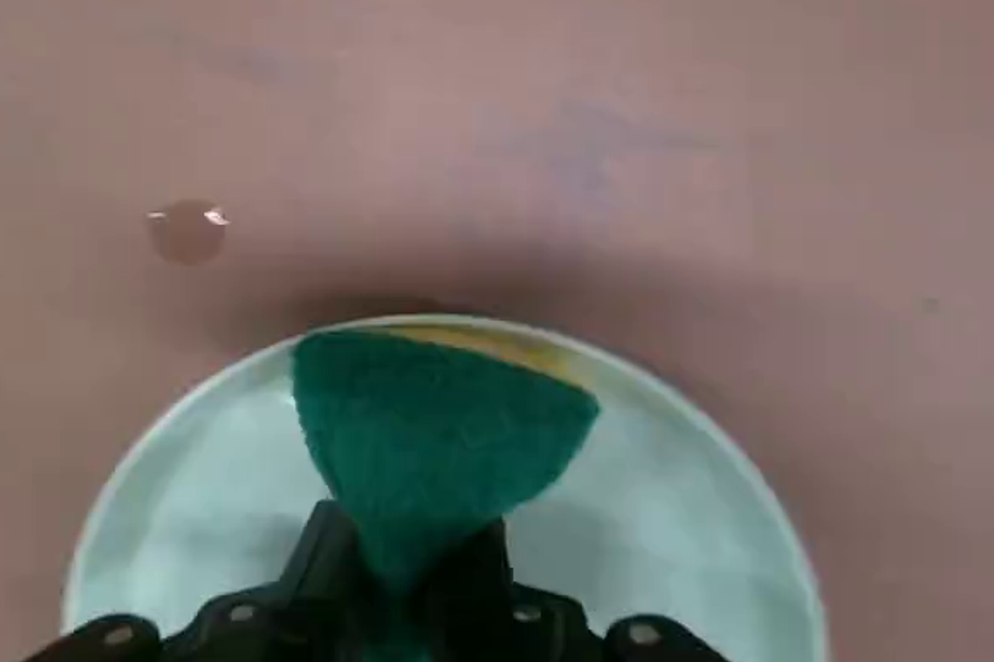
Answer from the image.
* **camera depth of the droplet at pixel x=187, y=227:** 0.165 m
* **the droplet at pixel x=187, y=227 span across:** 0.020 m
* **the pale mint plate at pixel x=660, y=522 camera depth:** 0.164 m
